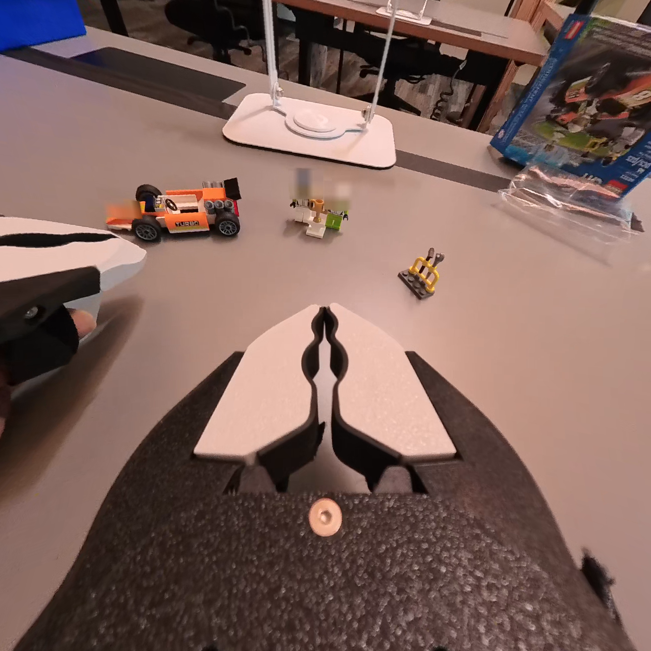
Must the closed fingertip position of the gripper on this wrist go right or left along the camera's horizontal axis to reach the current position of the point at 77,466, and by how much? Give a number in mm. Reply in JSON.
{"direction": "left", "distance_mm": 128}

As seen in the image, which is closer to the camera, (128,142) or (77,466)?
(77,466)

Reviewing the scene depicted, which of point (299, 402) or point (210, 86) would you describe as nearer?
point (299, 402)

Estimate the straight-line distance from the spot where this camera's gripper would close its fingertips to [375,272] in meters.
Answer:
0.119

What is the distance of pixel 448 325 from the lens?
8.78 inches

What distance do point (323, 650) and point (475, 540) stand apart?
0.029m

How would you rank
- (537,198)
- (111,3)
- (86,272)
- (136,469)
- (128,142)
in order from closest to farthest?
(136,469) → (86,272) → (128,142) → (537,198) → (111,3)

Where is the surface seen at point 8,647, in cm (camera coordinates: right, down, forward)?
(-12.4, 12.5, 10.6)

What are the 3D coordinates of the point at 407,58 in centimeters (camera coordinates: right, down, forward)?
(38.5, -125.6, 128.3)

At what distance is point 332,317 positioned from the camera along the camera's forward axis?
11.6 centimetres

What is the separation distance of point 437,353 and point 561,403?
0.304ft

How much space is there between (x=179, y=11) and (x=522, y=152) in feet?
7.463

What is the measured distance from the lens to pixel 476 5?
9.750 feet

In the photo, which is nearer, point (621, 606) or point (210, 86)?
point (621, 606)

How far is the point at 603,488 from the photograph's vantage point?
0.167m

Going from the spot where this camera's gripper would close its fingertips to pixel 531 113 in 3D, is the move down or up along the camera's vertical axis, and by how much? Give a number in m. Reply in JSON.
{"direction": "up", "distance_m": 0.273}

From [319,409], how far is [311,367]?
8.1 cm

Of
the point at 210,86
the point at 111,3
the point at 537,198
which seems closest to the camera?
the point at 537,198

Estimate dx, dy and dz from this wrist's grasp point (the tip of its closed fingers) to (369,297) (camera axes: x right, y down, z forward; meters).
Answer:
(0.037, -0.015, 0.086)

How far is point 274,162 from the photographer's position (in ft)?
1.080

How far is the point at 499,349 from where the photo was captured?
0.216m

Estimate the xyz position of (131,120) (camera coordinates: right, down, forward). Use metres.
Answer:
(-0.242, -0.257, 0.342)

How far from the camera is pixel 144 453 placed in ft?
0.209

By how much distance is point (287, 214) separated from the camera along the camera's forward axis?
277 millimetres

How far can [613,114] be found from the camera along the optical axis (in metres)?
0.318

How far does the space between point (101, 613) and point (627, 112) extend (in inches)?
21.43

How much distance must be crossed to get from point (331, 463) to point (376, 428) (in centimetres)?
10.3
